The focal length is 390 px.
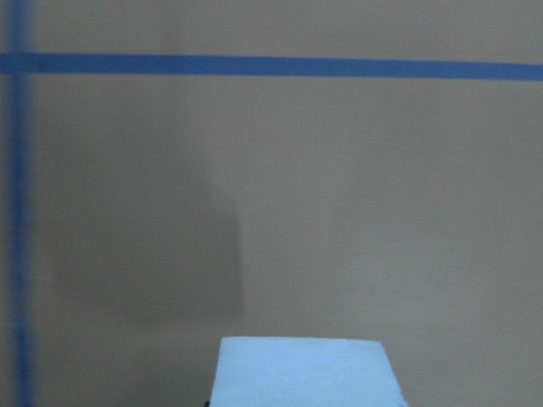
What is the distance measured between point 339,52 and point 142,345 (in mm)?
202

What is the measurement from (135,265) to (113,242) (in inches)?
0.70

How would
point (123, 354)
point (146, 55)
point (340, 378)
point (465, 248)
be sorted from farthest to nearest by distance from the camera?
1. point (465, 248)
2. point (123, 354)
3. point (146, 55)
4. point (340, 378)

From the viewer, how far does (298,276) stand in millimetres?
237

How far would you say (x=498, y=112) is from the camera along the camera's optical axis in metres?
0.243

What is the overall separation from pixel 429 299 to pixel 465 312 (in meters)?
0.029

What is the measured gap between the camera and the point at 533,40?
0.784 ft

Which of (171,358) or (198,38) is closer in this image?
(198,38)

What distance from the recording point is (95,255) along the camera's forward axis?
216 millimetres

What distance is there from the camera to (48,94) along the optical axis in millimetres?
200

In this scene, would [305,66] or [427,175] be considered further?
[427,175]

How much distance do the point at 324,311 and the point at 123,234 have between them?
12.7 centimetres

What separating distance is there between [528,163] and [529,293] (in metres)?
0.089

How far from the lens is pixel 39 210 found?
0.680ft

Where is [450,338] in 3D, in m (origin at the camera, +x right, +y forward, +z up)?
(0.119, 0.262, -0.089)

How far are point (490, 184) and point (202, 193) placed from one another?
0.591ft

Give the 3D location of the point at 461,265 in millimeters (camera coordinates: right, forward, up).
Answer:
(123, 255, -39)

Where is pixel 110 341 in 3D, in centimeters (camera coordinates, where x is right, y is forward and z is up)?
(-9.2, 22.4, -7.8)

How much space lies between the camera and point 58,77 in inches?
7.85

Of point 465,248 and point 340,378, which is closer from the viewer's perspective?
point 340,378

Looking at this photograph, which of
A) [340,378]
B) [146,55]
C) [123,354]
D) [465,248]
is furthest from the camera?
[465,248]

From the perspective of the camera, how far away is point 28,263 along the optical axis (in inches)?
8.26

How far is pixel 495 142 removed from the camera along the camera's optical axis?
245mm
